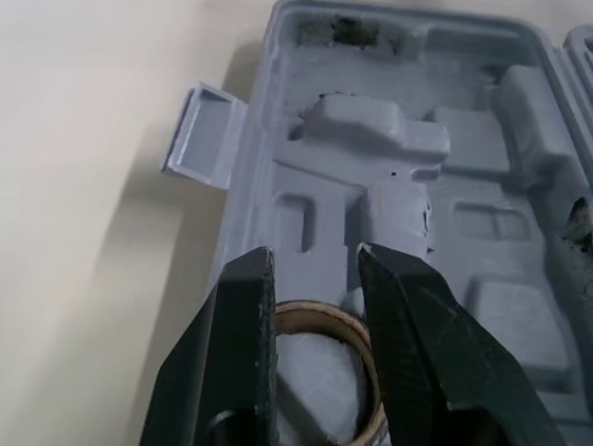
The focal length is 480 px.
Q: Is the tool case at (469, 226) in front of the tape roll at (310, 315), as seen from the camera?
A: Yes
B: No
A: B
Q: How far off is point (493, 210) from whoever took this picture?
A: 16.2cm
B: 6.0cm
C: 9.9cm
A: A
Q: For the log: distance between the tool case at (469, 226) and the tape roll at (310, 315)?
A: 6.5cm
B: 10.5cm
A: A
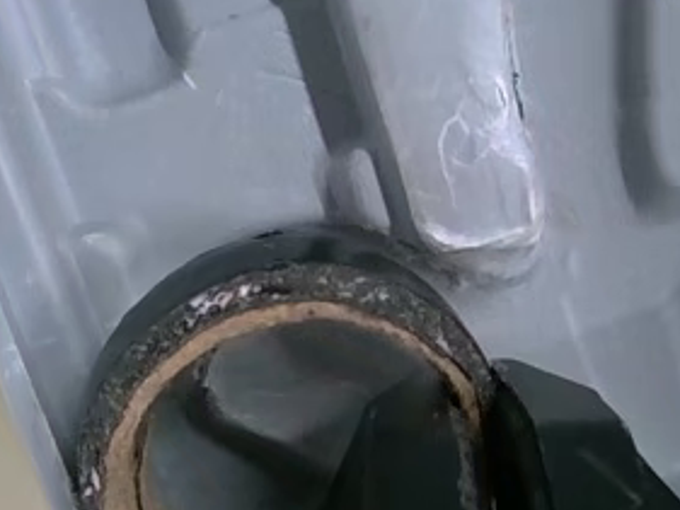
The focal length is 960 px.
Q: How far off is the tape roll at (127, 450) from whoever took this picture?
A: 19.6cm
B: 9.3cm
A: B
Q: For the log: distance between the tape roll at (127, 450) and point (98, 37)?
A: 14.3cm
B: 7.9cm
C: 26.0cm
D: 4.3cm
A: D
